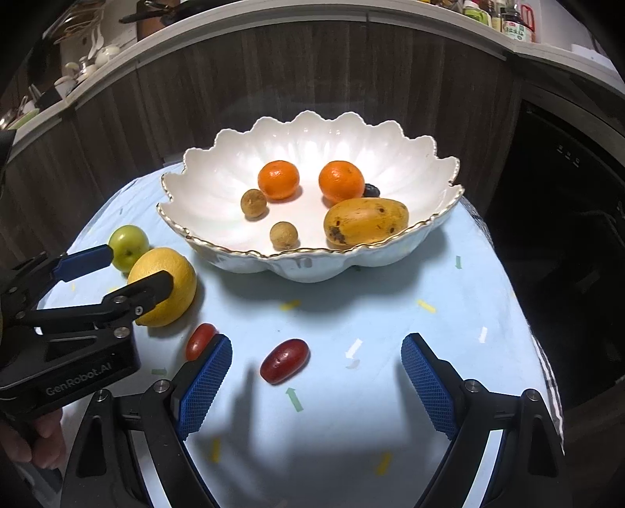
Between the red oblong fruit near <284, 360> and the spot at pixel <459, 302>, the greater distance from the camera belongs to the spot at pixel <459, 302>.
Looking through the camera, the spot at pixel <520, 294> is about 17.9 inches away.
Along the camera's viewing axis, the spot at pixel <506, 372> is 4.7 inches out.
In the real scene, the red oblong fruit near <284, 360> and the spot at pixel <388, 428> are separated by 2.9 inches, point to point.
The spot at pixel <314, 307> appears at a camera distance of 6.7 inches.
